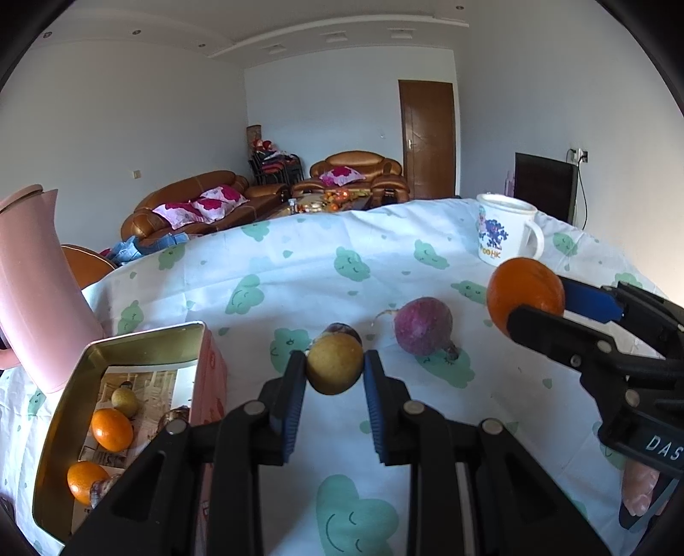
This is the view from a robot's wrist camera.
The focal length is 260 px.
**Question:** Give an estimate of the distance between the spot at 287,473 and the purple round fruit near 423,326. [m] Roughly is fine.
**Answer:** 0.14 metres.

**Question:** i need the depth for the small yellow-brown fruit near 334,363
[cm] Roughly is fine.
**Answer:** 11 centimetres.

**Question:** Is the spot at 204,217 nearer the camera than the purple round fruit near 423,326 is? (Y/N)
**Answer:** N.

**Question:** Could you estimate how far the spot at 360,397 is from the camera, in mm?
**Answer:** 183 millimetres.

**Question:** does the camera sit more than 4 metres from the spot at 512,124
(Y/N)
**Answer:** N.

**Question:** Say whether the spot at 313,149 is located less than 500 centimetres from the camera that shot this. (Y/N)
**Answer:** Y.

